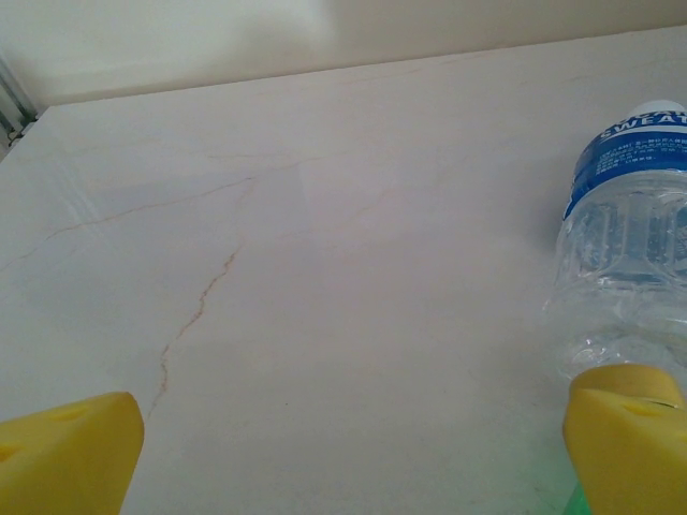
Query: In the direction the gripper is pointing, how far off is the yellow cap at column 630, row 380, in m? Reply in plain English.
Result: The yellow cap at column 630, row 380 lies ahead of the gripper tips, along the gripper axis, by 0.023 m.
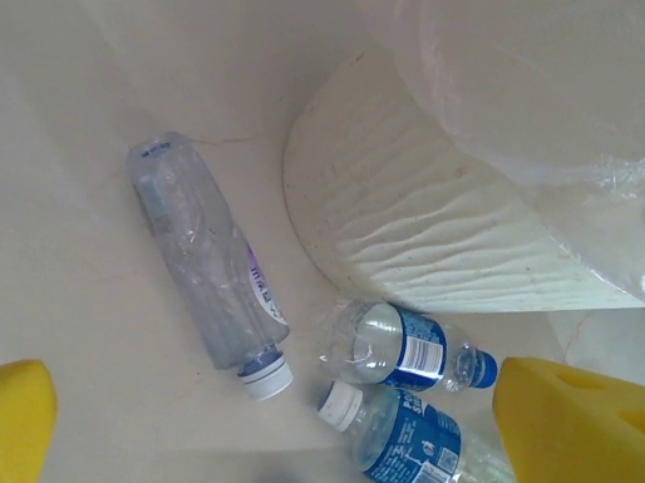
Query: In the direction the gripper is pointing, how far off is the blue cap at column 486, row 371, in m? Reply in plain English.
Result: The blue cap at column 486, row 371 lies ahead of the gripper tips, along the gripper axis, by 0.221 m.
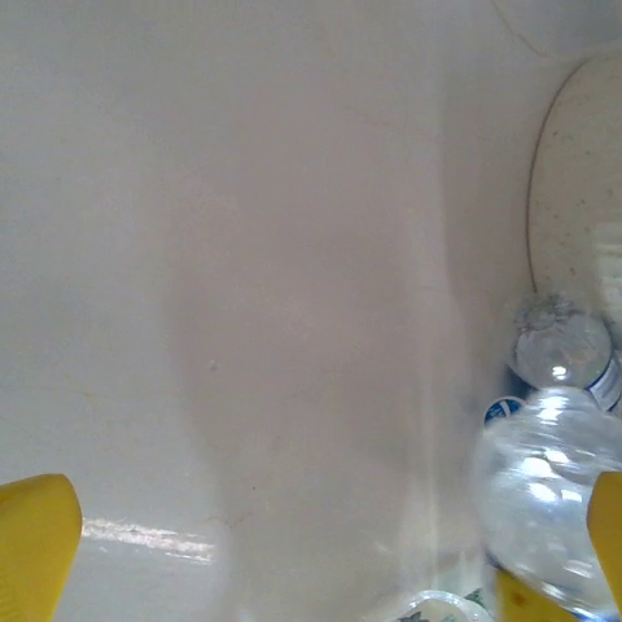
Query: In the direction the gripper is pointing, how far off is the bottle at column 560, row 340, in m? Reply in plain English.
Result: The bottle at column 560, row 340 lies ahead of the gripper tips, along the gripper axis, by 0.179 m.
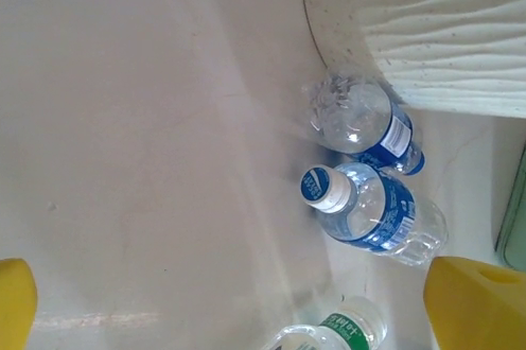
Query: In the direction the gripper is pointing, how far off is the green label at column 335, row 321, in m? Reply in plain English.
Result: The green label at column 335, row 321 lies ahead of the gripper tips, along the gripper axis, by 0.152 m.
